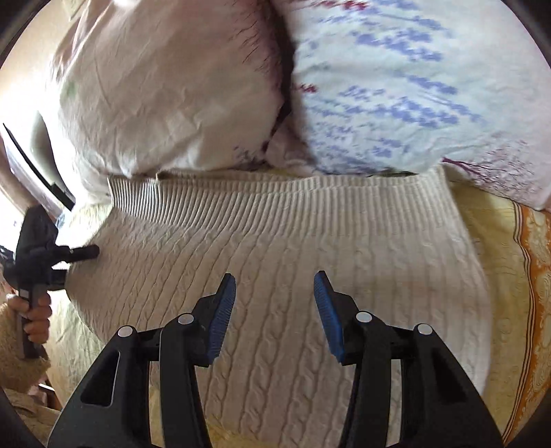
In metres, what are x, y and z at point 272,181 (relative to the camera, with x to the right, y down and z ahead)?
(-0.001, -0.045, 0.238)

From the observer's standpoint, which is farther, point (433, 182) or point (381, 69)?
point (433, 182)

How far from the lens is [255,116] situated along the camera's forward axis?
19.0cm

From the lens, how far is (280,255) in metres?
0.174

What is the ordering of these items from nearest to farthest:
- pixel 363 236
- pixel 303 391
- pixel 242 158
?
pixel 303 391 < pixel 363 236 < pixel 242 158

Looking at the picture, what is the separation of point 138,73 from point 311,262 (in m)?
0.224

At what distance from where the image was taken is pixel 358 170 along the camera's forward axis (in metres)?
0.209

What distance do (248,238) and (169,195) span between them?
0.422 ft

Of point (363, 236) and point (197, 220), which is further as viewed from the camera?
point (197, 220)

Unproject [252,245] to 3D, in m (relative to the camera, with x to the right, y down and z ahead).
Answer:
(-0.020, 0.023, 0.203)

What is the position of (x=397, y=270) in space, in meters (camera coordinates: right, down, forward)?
(0.090, 0.035, 0.132)

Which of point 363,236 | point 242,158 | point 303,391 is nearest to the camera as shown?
point 303,391

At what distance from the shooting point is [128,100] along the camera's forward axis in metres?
0.141

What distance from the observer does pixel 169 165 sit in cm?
20.8

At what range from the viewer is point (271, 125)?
0.673ft

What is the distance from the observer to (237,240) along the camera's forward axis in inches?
8.35

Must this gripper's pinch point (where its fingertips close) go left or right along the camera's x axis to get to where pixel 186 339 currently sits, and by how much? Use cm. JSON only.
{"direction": "left", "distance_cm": 3.2}

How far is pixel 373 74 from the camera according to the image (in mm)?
129

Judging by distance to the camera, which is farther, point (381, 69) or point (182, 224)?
point (182, 224)

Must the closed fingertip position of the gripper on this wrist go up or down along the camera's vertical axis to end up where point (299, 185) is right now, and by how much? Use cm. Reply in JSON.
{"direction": "up", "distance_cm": 7.5}

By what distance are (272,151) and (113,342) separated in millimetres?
227

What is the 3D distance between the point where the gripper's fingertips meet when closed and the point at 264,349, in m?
0.061

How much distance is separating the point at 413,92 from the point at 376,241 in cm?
12.7

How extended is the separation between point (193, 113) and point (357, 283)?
0.198 metres

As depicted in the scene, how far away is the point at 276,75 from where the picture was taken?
0.164m

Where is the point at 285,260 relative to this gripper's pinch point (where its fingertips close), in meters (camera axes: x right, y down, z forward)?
(0.008, -0.005, 0.040)

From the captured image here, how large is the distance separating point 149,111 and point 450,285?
293 mm
